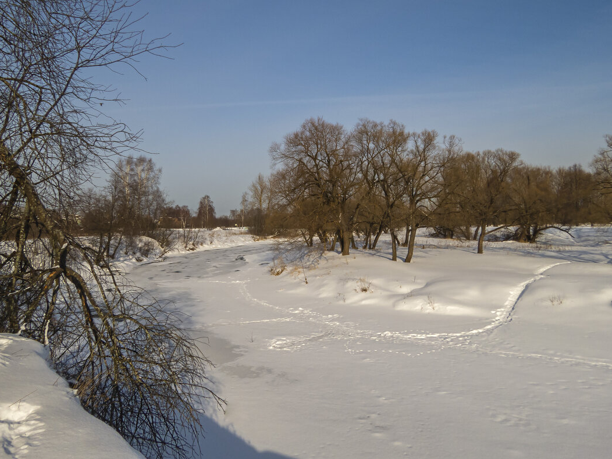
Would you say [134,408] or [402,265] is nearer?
[134,408]

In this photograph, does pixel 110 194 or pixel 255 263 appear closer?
pixel 110 194

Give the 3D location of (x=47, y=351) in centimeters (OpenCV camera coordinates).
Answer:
(-247, 116, 365)

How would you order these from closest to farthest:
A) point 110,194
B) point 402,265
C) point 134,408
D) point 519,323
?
1. point 134,408
2. point 110,194
3. point 519,323
4. point 402,265

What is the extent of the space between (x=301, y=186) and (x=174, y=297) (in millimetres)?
9497

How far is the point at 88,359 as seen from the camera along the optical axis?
3.48 m

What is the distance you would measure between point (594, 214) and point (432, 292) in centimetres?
1497

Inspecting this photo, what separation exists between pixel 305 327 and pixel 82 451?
11.0 meters

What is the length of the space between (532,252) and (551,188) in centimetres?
1613

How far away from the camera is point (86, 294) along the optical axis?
11.3 ft

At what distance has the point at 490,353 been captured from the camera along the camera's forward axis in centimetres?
1030

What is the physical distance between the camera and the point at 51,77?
343 centimetres

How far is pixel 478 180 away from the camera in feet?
92.7

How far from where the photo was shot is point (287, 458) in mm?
5702

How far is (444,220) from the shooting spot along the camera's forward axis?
21.8m

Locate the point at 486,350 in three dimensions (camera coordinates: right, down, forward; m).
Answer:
(4.81, 3.23, 10.53)

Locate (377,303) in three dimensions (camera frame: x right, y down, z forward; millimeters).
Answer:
(2951, 3089, 16249)

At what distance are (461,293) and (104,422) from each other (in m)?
14.9

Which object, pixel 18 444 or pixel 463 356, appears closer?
pixel 18 444

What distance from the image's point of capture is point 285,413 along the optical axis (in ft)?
23.1

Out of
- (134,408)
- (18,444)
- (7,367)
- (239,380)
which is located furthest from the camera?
(239,380)

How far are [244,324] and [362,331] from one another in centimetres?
407

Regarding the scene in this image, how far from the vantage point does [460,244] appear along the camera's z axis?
1452 inches
